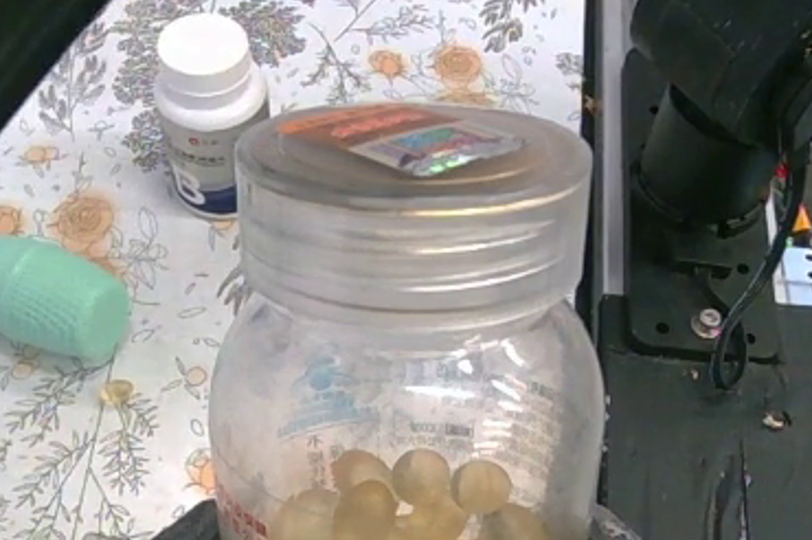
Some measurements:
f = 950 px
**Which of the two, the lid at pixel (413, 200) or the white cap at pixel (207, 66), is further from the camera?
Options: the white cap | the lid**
the white cap

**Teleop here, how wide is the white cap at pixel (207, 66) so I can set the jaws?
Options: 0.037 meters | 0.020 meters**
0.037 meters

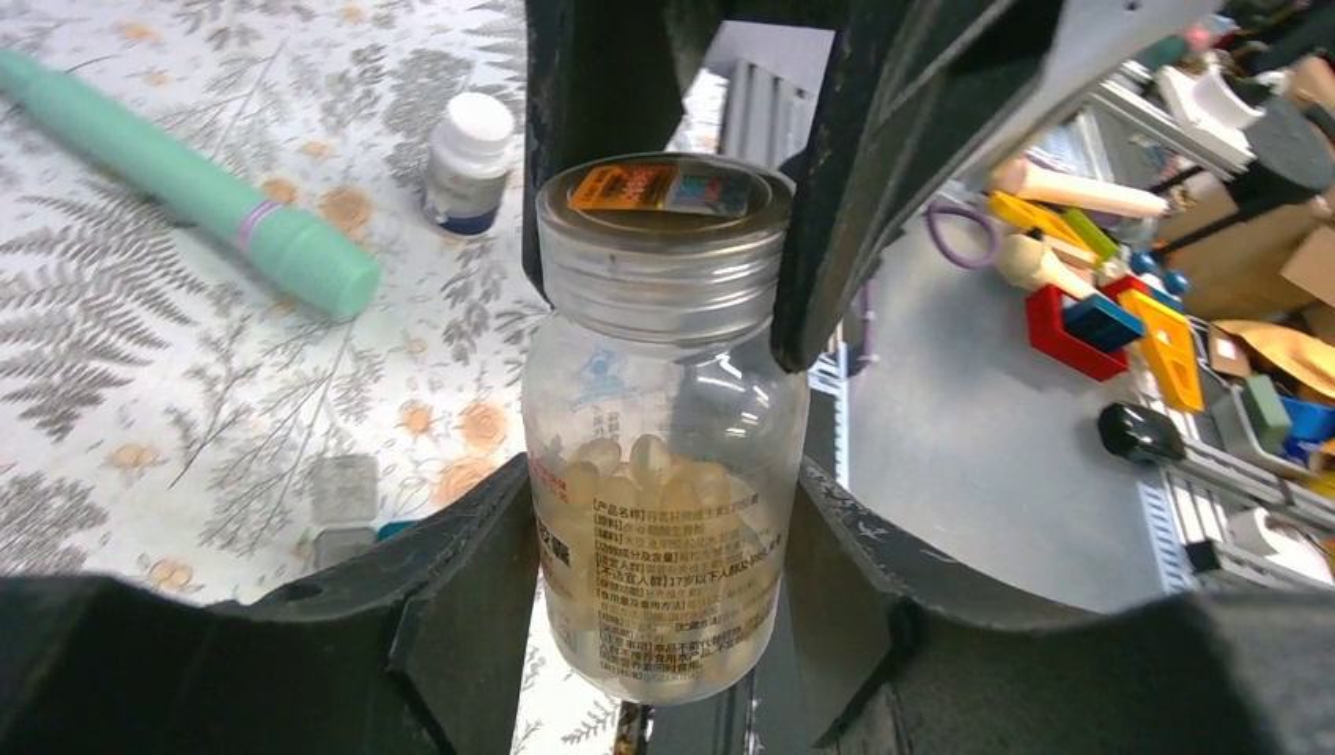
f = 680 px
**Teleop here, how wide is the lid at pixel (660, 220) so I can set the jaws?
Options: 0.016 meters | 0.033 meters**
0.033 meters

